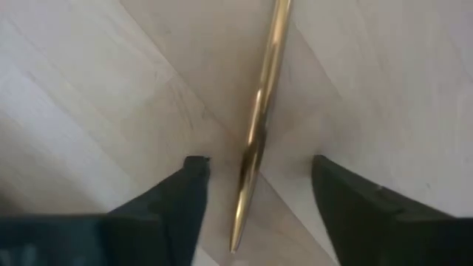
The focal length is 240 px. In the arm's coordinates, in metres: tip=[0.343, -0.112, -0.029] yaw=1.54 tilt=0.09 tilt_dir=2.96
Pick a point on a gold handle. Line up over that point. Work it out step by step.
Gold handle: at (260, 119)
Going straight down, the gripper lands at: (259, 174)
Offset right in the picture ≈ -0.002 m
Offset up in the picture ≈ 0.028 m
Picture right, in the arm's axes = (cos(yaw), sin(yaw)) = (cos(1.54), sin(1.54)) = (0.031, 1.000)
Picture up, in the arm's axes = (-sin(yaw), cos(yaw)) = (-1.000, 0.031)
Move = offset right × picture right + offset up × picture up = -0.002 × (0.031, 1.000) + 0.028 × (-1.000, 0.031) = (-0.028, -0.001) m
New position = tip + move = (0.343, -0.112) + (-0.028, -0.001) = (0.315, -0.113) m
Length of the move = √((-0.028)² + (-0.001)²) = 0.028 m
Lined up before moving (within 0.02 m)? 0.028 ≥ 0.02, so no
